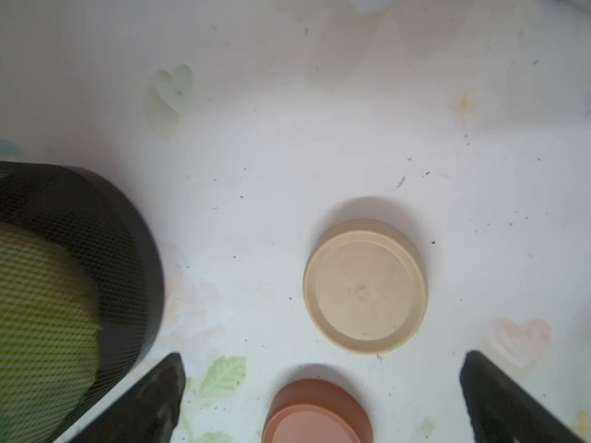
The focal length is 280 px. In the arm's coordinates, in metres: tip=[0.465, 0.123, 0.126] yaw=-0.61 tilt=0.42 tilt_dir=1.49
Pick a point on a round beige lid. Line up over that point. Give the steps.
Round beige lid: pixel (364, 287)
Going straight down, the gripper lands at: (356, 269)
Offset right in the image ~ 0.006 m
Offset up in the image ~ -0.012 m
Image right, in the arm's axes = (cos(yaw), sin(yaw)) = (cos(-0.61), sin(-0.61)) = (0.820, -0.573)
Image up, in the arm's axes = (-sin(yaw), cos(yaw)) = (0.573, 0.820)
Move = offset right * image right + offset up * image up = 0.006 * (0.820, -0.573) + (-0.012) * (0.573, 0.820) = (-0.002, -0.013) m
New position = tip + move = (0.465, 0.123) + (-0.002, -0.013) = (0.463, 0.110) m
Distance to move = sqrt((-0.002)**2 + (-0.013)**2) = 0.013 m
Already lined up (within 0.02 m)? 0.013 < 0.02, so yes
